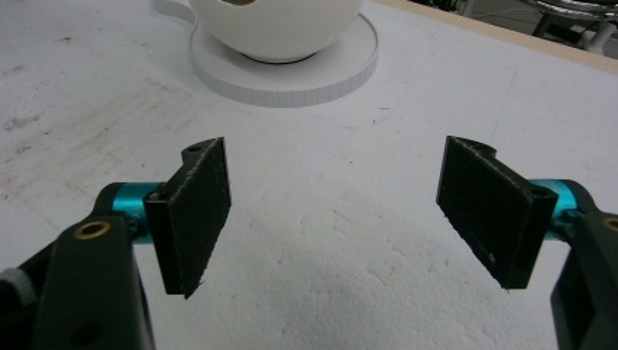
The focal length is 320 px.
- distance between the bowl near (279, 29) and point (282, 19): 8 mm
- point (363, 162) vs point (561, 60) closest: point (363, 162)
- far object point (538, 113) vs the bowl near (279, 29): point (538, 113)
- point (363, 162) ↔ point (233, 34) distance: 125 mm
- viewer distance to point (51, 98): 240 mm
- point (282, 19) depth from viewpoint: 199 mm
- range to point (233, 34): 217 mm
